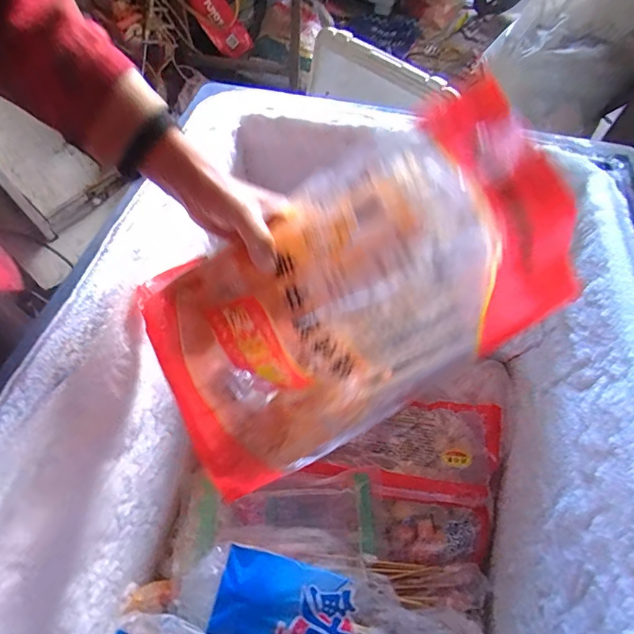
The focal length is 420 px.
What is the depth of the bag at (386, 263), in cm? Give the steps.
Edges: (177, 406), (553, 167)
Real size ≈ 37.1 cm
Size in pixels = √((553 - 177)² + (406 - 167)²) = 446 px
Depth = focal length × real size / size in pixels = 420 × 37.1 / 446 = 34.9 cm
